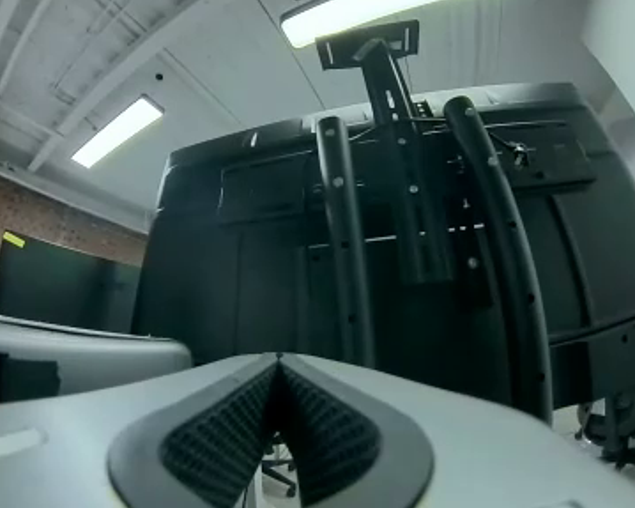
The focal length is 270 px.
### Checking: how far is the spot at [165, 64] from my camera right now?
It's about 1.388 meters away.

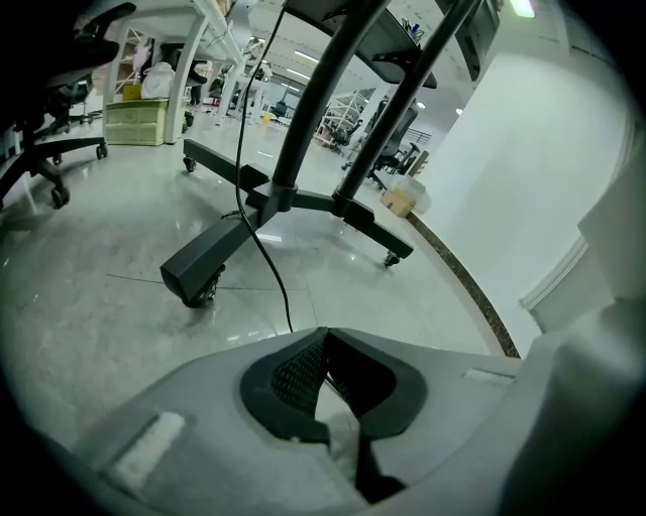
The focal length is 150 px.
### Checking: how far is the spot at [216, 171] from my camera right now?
It's about 0.327 meters away.

